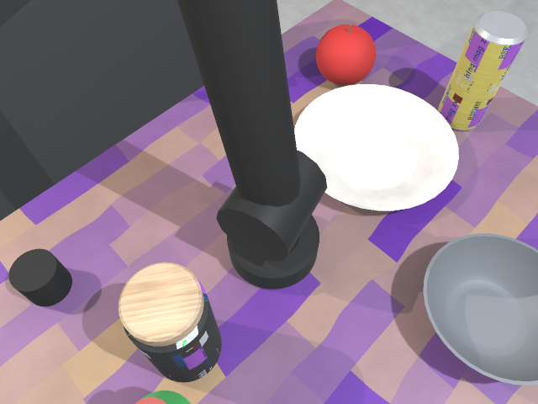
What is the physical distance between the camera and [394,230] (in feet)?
1.60

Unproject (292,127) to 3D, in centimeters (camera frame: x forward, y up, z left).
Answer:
(32.5, 5.3, -1.6)

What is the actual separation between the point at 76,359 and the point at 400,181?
0.38 m

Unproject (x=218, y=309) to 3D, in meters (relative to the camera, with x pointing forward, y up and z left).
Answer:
(0.444, -0.104, 0.049)

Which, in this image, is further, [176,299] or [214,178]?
[214,178]

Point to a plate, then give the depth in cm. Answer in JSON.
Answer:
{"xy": [378, 146], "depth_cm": 54.6}

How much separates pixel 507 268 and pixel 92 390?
405 mm

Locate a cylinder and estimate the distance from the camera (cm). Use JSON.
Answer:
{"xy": [40, 278], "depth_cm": 42.1}

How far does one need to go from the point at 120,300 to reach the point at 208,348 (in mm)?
86

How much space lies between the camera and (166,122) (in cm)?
57.7

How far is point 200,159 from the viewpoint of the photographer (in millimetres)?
544

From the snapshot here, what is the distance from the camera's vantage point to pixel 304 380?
40.8cm

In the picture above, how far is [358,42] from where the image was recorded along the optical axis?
0.55m

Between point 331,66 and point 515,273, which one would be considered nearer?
point 515,273

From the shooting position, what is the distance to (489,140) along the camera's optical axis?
0.56 meters

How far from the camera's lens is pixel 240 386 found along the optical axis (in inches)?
15.95

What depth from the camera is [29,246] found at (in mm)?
484

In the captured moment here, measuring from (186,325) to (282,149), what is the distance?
0.14 m

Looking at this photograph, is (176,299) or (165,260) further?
(165,260)
